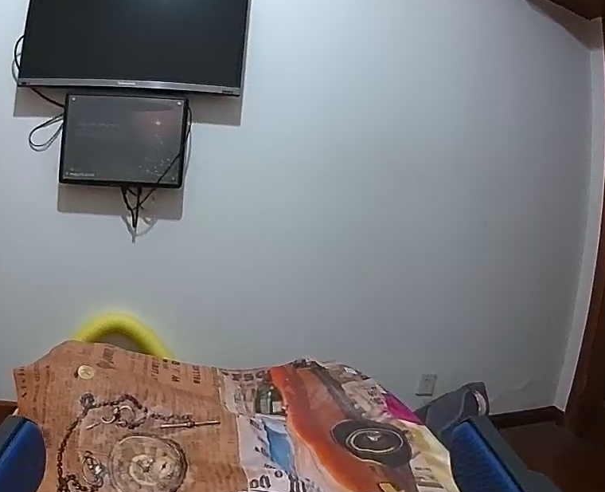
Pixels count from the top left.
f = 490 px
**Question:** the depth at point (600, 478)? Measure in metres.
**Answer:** 1.63 meters.

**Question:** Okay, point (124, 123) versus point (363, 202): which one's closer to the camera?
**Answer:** Point (124, 123).

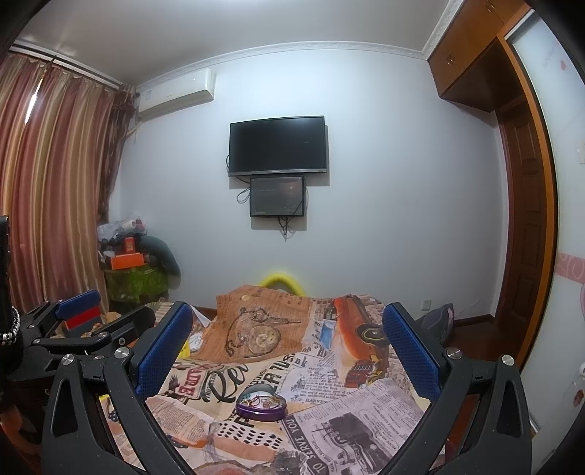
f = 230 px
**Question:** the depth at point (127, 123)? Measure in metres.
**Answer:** 1.73 meters.

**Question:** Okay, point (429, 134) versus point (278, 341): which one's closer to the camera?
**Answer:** Point (278, 341).

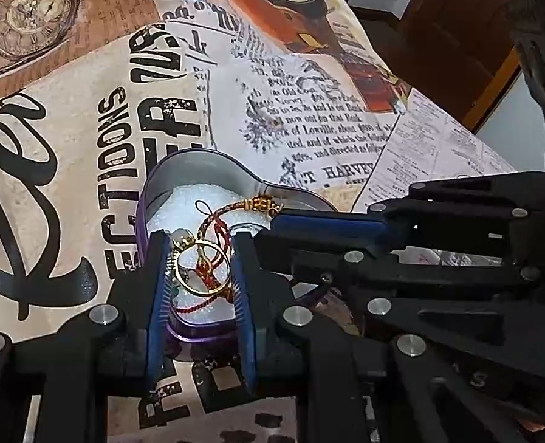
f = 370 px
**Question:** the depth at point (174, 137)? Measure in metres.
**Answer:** 0.22 meters.

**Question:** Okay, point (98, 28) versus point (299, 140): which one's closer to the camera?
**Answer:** Point (299, 140).

